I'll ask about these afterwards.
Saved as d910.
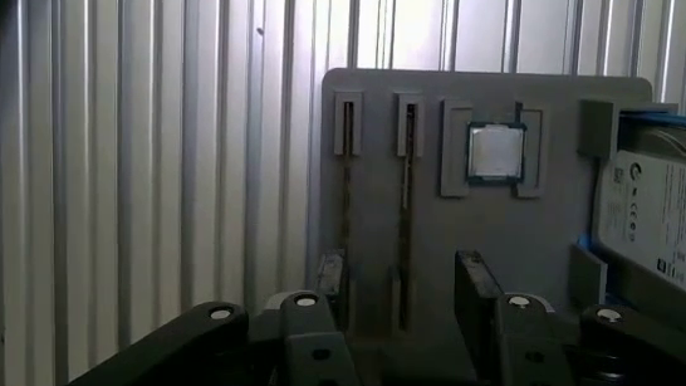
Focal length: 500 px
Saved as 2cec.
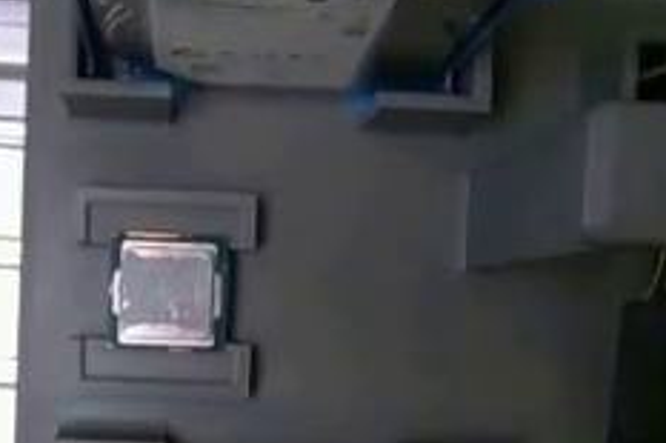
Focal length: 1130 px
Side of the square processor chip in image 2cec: left.
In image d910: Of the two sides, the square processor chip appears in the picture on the right.
